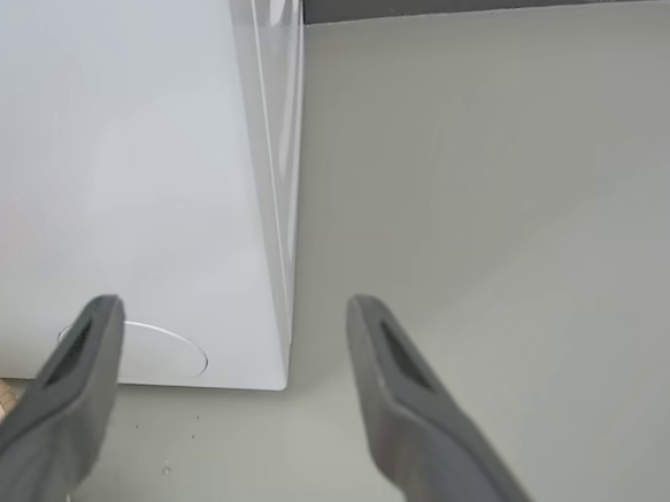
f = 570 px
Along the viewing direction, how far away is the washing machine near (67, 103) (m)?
0.22
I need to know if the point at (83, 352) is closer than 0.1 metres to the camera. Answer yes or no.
Yes.
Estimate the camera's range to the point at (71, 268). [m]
0.32
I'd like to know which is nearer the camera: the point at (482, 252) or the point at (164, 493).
point at (164, 493)
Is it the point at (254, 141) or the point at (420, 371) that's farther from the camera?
point at (254, 141)
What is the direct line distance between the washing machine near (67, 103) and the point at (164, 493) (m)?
0.34
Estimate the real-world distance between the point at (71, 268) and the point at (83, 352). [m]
0.26
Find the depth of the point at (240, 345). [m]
0.40
